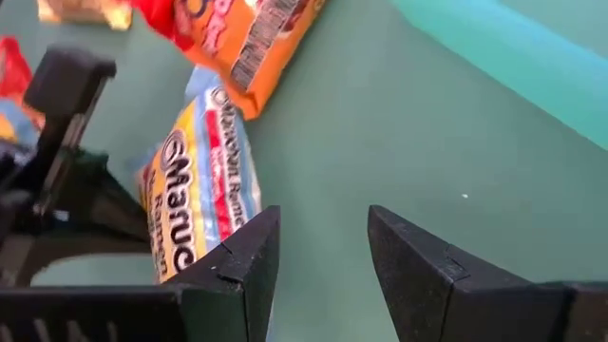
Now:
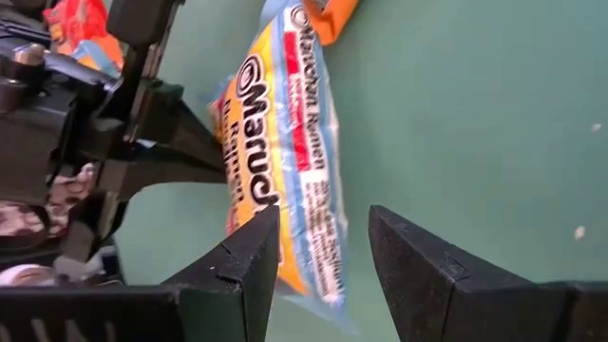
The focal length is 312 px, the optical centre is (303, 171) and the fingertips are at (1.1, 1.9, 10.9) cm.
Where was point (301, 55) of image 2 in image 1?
[222, 130]
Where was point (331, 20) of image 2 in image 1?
[253, 98]
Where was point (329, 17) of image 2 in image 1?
[251, 96]
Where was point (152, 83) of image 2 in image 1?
[72, 153]
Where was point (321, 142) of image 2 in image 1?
[243, 210]
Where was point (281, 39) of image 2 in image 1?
[203, 116]
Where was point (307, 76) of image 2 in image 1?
[228, 149]
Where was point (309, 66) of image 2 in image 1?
[230, 140]
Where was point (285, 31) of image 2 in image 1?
[206, 110]
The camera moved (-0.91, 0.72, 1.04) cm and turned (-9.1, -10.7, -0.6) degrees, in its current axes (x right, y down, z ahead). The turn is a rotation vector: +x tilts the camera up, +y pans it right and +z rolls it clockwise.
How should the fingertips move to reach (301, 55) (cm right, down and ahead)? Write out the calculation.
Match in image 1: (222, 130)
Lens distortion: small
Corrected for the turn = (222, 130) rotated by (9.1, 10.7, 0.6) degrees = (281, 79)
Parallax in y = 79 - 55 = 24 px
Pixels from centre = 79 - 171 = -92 px
Depth = (focal length × move down - pixels from centre × move ahead) / parallax = (312 × 0.72 - (-92) × 1.04) / 24 = (224.64 - (-95.68)) / 24 = 320.32 / 24 = 13.3 cm
Right of the camera = (x - centre x) × depth / focal length = (301 - 303) × 13.3 / 312 = -0.1 cm
Down from the camera = (y - centre y) × depth / focal length = (55 - 171) × 13.3 / 312 = -4.9 cm
From the fingertips = (right, down, depth) - fingertips = (-0.1, -4.9, 13.3) - (1.1, 1.9, 10.9) = (-1.2, -6.8, 2.4) cm
Between the fingers? no
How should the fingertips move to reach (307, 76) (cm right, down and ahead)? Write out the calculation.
Match in image 1: (228, 149)
Lens distortion: small
Corrected for the turn = (228, 149) rotated by (9.1, 10.7, 0.6) degrees = (287, 99)
Parallax in y = 99 - 76 = 23 px
Pixels from centre = 99 - 171 = -72 px
Depth = (focal length × move down - pixels from centre × move ahead) / parallax = (312 × 0.72 - (-72) × 1.04) / 23 = (224.64 - (-74.88)) / 23 = 299.52 / 23 = 13.0 cm
Right of the camera = (x - centre x) × depth / focal length = (307 - 303) × 13.0 / 312 = 0.2 cm
Down from the camera = (y - centre y) × depth / focal length = (76 - 171) × 13.0 / 312 = -4.0 cm
From the fingertips = (right, down, depth) - fingertips = (0.2, -4.0, 13.0) - (1.1, 1.9, 10.9) = (-0.9, -5.9, 2.1) cm
Between the fingers? no
